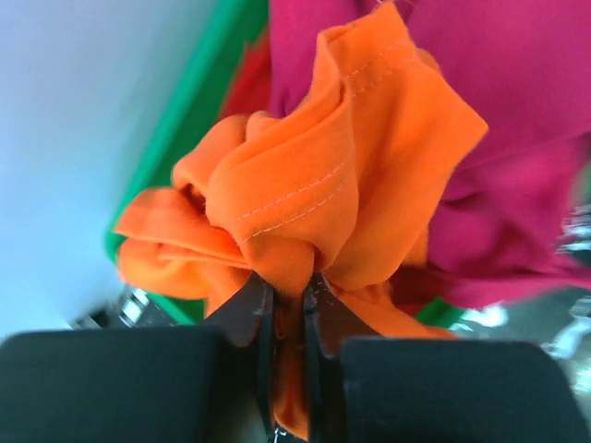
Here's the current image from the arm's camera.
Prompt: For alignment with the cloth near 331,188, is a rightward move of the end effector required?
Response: yes

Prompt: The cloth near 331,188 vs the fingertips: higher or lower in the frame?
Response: higher

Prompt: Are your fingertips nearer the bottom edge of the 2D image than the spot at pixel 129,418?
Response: no

